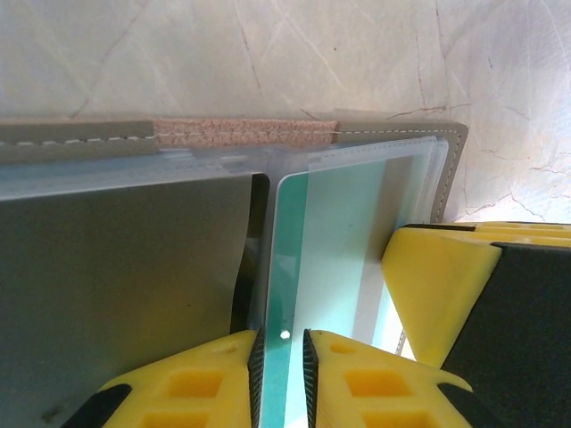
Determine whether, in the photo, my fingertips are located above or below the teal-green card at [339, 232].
below
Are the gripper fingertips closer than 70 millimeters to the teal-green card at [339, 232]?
yep
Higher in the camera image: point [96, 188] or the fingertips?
point [96, 188]
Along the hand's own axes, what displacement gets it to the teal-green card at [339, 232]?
15 millimeters right; 28 millimeters up; 12 millimeters forward
